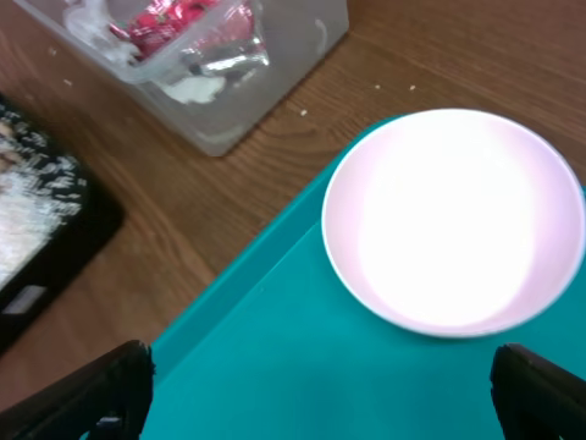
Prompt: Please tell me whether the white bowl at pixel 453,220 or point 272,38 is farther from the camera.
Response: point 272,38

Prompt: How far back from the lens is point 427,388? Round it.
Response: 20 centimetres

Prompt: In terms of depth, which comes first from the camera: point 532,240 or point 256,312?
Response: point 532,240

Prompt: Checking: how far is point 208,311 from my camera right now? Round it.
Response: 24 centimetres

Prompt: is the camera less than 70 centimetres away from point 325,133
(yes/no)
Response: yes

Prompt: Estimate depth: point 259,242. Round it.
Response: 25 centimetres

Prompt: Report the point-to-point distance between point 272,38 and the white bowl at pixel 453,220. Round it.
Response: 17 centimetres

